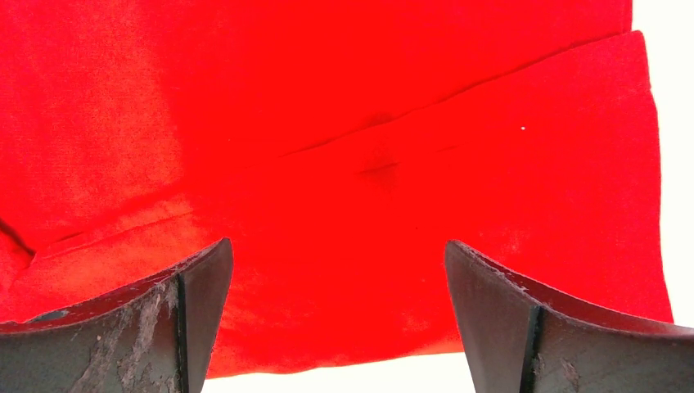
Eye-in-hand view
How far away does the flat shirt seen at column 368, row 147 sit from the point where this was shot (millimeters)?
177 millimeters, roughly.

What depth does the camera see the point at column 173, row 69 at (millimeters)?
The camera is 188 millimeters from the point at column 173, row 69.

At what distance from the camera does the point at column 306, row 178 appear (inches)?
The camera is 7.4 inches from the point at column 306, row 178.

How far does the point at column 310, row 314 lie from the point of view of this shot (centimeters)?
Roughly 21.0 centimeters.

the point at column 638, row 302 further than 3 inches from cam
yes

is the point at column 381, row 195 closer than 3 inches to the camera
no

